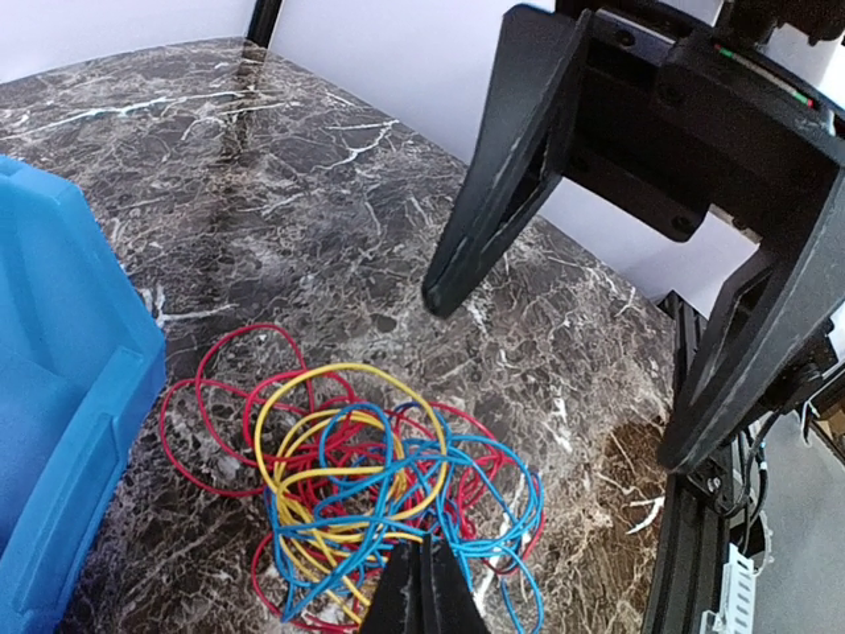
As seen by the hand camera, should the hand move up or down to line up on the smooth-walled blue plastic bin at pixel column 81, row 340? up
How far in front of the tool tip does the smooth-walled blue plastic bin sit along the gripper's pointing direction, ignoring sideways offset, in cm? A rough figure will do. 7
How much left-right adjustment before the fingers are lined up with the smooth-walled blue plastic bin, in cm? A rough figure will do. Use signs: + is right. -13
